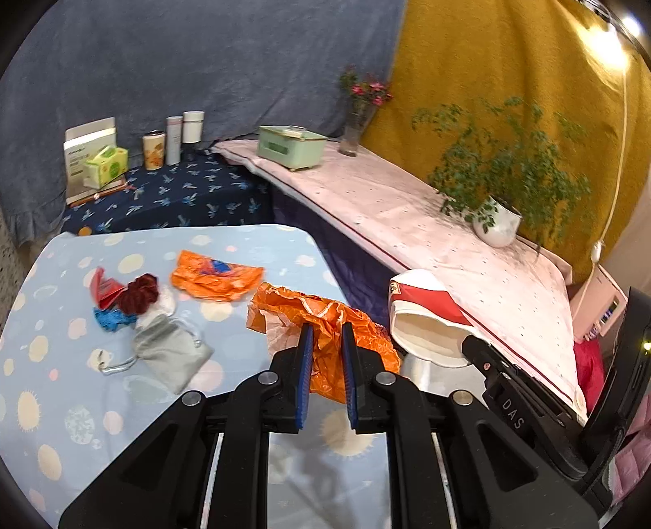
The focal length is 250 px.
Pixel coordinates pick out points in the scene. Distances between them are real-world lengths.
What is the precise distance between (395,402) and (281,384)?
36 mm

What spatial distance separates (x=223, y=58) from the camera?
0.656 m

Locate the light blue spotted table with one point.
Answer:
[59,407]

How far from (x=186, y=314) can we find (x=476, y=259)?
0.666 meters

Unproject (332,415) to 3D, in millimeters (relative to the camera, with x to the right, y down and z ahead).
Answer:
(7, 176, 256)

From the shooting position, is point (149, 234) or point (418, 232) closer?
point (149, 234)

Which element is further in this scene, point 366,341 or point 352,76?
point 352,76

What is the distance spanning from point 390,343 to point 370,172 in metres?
0.929

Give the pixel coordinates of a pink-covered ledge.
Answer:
(407,211)

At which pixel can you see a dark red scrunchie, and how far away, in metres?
[137,293], 0.265 metres

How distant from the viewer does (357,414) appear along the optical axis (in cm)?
6.5

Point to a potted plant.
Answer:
(495,223)

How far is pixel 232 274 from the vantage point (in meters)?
0.391

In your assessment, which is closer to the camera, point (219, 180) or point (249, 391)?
point (249, 391)

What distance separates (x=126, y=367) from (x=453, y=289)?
1.817ft

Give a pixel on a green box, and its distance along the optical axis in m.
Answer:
[291,147], 0.679 m

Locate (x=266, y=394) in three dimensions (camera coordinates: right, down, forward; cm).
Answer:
(-1.8, 4.0, 7.0)

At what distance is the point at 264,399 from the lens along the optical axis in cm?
6.8

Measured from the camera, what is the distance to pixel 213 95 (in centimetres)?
75.5

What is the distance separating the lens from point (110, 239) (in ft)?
1.256

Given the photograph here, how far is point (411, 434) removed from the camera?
5.1 centimetres

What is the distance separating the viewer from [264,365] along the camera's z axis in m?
0.291

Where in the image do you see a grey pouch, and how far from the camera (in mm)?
(170, 350), 261 mm
